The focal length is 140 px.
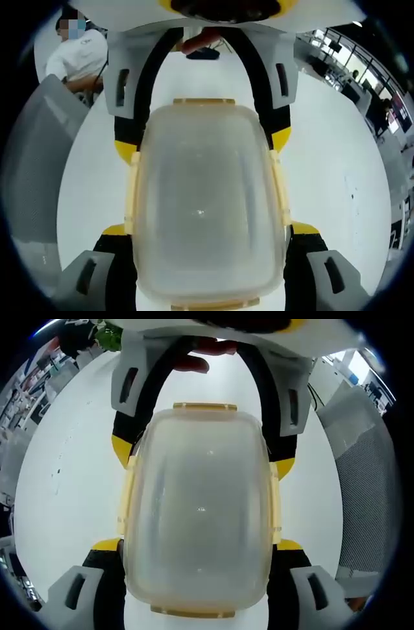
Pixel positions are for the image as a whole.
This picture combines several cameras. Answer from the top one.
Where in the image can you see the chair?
(32, 168)

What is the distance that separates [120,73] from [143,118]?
0.04 meters

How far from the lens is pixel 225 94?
248mm

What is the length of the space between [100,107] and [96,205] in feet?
0.73

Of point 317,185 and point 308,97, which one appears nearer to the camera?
point 317,185

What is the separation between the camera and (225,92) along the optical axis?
25.2 centimetres

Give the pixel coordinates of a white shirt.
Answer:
(81, 55)

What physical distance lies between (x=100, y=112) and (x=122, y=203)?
0.21 m

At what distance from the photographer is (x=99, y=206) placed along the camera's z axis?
0.14 m

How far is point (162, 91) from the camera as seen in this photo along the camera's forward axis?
0.24 m

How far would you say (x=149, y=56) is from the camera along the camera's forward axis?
0.158 ft

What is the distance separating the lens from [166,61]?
0.32 meters

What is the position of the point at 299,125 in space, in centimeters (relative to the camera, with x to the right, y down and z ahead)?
(18.3, -6.9, 23.1)

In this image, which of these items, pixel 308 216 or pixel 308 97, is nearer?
pixel 308 216

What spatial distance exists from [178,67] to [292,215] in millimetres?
399

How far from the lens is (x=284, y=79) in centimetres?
6.6

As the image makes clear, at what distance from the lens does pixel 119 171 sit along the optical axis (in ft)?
0.54

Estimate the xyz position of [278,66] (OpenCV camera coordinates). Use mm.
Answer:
(42, -56, 61)

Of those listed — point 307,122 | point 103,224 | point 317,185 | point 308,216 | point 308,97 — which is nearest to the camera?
point 103,224

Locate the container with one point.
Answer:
(207, 201)
